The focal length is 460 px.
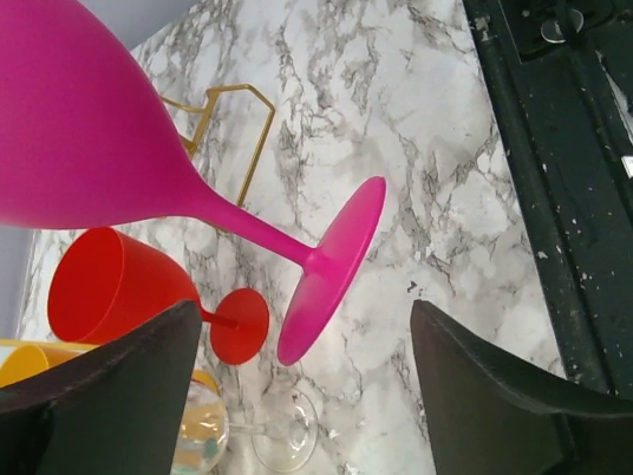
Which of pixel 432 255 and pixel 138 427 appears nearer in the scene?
pixel 138 427

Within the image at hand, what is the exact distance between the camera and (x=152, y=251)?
0.347 m

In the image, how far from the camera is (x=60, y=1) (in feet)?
0.426

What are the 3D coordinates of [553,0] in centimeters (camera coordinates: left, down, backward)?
(-19.2, -19.2, -37.4)

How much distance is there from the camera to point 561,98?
35.1 cm

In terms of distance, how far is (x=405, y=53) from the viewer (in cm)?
45.1

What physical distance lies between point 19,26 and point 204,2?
2.148 ft

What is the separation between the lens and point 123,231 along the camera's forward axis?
619 mm

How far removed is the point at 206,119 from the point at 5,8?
406 mm

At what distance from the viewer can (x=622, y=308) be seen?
0.932 ft

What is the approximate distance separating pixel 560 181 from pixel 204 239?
361 millimetres

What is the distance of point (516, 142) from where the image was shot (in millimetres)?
360

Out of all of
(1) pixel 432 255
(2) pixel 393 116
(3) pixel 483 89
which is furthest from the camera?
(2) pixel 393 116

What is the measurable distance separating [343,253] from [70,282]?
28.0 centimetres

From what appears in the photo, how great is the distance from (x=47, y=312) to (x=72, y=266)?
3.8 centimetres

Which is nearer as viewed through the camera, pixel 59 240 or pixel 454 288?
pixel 454 288

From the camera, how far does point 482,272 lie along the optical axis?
0.340 m

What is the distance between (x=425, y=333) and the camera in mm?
128

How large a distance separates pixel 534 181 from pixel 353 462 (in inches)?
9.95

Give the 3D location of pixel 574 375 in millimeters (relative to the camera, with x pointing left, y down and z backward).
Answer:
(-165, 88, -288)

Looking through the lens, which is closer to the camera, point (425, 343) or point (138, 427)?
point (138, 427)

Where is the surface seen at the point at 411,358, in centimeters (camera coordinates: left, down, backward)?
(-7.3, 9.2, -34.8)

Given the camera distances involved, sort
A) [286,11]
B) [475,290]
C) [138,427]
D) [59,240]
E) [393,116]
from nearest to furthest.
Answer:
[138,427] → [475,290] → [393,116] → [286,11] → [59,240]
